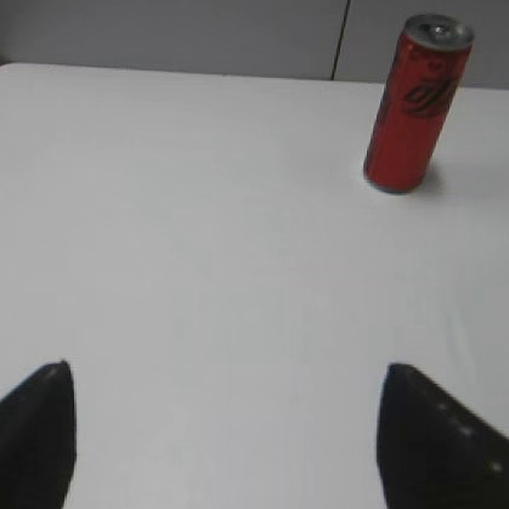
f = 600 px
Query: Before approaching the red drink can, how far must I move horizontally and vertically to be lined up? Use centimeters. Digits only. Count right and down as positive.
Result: (15.6, -0.8)
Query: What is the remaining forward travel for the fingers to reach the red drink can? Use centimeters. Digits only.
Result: 38.5
